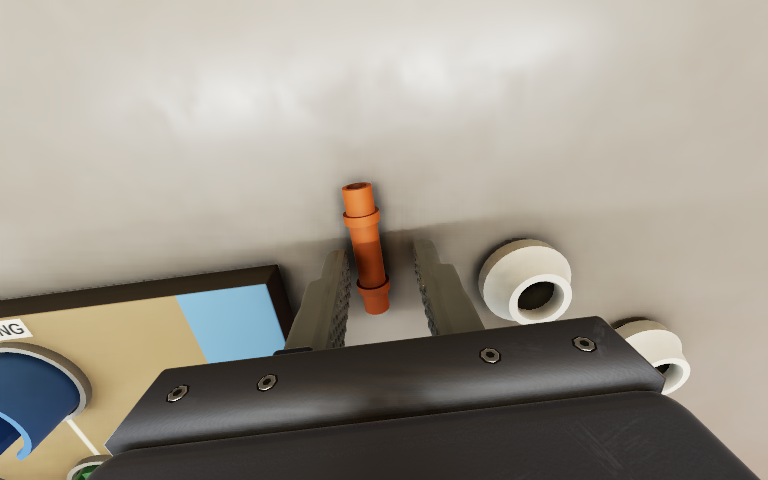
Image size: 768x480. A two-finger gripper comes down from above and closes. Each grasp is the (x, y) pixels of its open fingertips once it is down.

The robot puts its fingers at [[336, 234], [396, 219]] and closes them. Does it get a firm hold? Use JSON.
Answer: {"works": true}

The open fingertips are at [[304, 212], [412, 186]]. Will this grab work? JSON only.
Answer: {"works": true}

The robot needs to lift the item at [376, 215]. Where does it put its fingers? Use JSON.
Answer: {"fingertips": [[335, 251], [400, 242]]}

